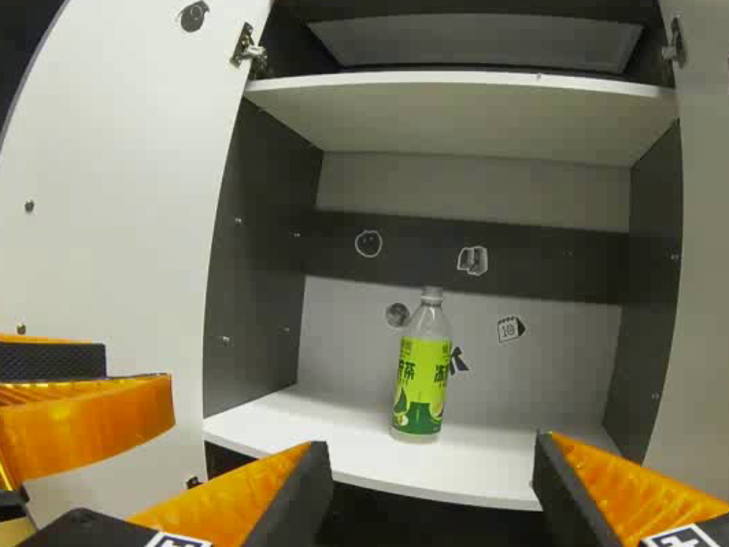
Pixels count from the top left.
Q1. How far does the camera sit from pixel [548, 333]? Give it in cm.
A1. I'd say 56.2 centimeters.

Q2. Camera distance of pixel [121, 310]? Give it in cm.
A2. Looks like 34.7 centimeters.

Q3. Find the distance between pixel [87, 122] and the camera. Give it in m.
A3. Roughly 0.275 meters.

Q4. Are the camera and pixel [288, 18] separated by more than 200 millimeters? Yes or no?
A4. Yes

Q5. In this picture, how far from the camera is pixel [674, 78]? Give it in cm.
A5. Estimated at 30.3 centimeters.

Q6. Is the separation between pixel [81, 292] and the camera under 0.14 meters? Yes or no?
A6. No

